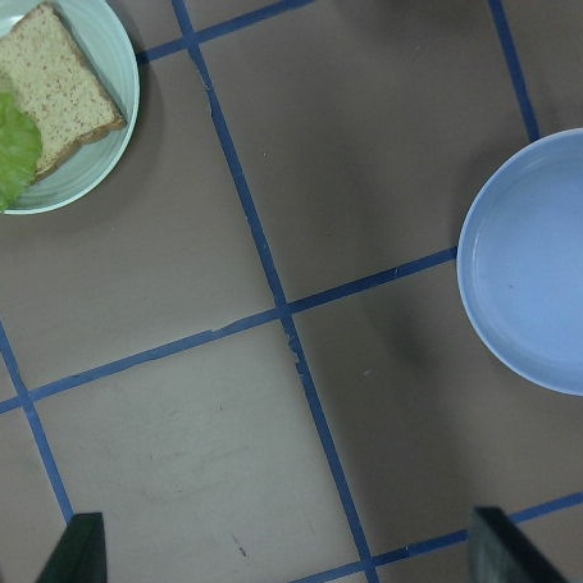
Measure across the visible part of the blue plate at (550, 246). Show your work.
Real span ~ 19.9 cm
Edge pixels: (550, 136), (550, 387)
Span in pixels = 387 - 136 = 251 px
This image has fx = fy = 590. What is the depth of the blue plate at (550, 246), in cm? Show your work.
Depth = focal length * real span / span in pixels = 590 * 19.9 / 251 = 46.8 cm
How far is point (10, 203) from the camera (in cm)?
50.0
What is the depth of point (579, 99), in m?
0.49
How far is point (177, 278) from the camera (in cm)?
51.4
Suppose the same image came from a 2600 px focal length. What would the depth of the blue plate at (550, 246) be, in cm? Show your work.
Depth = focal length * real span / span in pixels = 2600 * 19.9 / 251 = 206.1 cm
